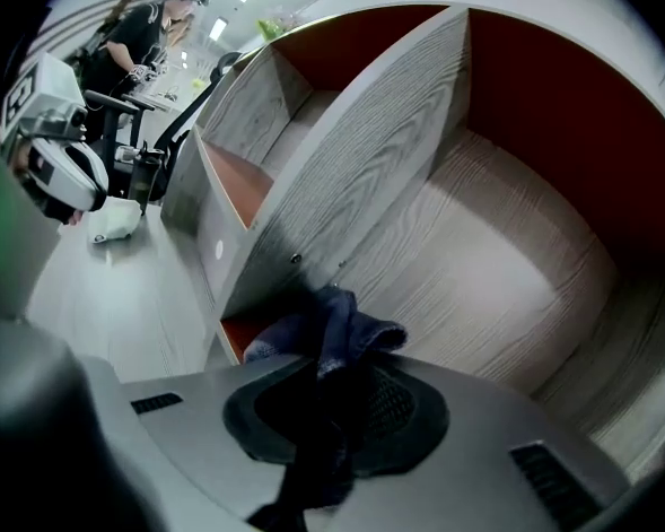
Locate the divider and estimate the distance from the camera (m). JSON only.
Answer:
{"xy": [364, 173], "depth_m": 0.095}

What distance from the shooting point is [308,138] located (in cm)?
6.6

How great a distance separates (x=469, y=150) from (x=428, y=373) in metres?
0.215

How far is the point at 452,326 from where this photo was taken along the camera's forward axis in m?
0.141

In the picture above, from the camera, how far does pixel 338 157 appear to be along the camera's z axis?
0.075 metres

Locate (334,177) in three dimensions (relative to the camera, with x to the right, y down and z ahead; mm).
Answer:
(1, -46, 84)

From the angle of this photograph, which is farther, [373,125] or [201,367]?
[201,367]

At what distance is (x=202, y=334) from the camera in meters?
0.320

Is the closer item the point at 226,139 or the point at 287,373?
the point at 287,373

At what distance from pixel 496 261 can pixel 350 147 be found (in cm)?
16.3

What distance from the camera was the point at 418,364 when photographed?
7.5 cm

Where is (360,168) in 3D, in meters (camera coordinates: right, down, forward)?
(0.016, -0.056, 0.090)

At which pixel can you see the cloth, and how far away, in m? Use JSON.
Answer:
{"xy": [334, 321], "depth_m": 0.105}

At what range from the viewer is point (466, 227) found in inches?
5.42

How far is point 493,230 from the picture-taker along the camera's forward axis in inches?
4.84

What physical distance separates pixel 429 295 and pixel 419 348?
2.29 inches

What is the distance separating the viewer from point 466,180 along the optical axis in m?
0.136

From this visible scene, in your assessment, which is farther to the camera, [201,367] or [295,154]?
[201,367]

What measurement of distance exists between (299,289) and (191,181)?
0.630 metres
